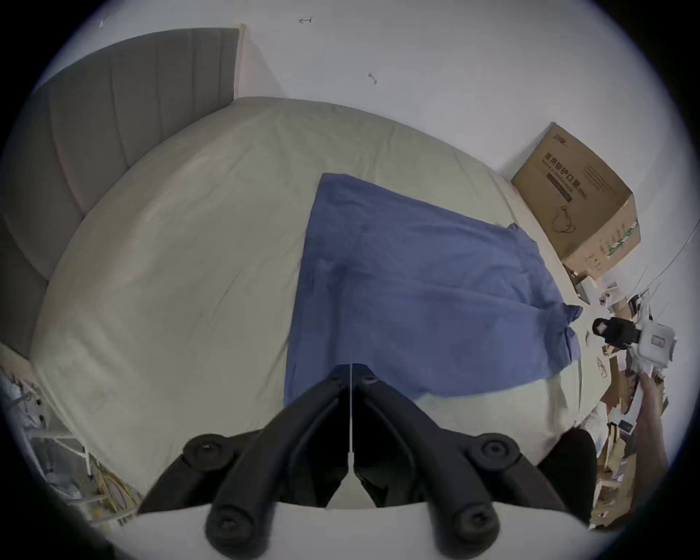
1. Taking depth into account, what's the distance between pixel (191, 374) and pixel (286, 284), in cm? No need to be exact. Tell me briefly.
The distance separating pixel (191, 374) and pixel (286, 284) is roughly 13 cm.
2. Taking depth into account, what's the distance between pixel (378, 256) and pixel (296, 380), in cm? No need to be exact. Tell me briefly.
The distance separating pixel (378, 256) and pixel (296, 380) is roughly 18 cm.
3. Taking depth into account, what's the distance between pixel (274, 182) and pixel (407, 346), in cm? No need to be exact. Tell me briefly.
The distance separating pixel (274, 182) and pixel (407, 346) is roughly 31 cm.
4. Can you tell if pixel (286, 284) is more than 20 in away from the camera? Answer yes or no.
No.
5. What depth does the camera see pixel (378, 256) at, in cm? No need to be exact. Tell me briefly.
The range from the camera to pixel (378, 256) is 27 cm.
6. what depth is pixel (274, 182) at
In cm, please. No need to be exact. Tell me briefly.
Relative to the camera, pixel (274, 182) sits at a depth of 30 cm.
